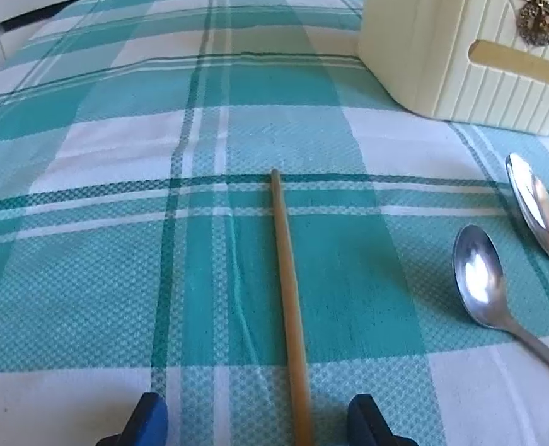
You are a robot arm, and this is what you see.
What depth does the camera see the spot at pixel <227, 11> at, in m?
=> The camera is 0.407 metres from the spot at pixel <227, 11>.
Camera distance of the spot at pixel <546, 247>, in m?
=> Somewhere near 0.166 metres.
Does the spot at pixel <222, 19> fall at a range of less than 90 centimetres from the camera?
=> yes
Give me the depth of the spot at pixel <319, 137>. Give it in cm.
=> Roughly 21.9 centimetres.
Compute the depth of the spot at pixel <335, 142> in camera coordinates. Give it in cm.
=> Roughly 21.6 centimetres.
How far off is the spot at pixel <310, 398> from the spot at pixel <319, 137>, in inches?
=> Somewhere around 5.8 inches.
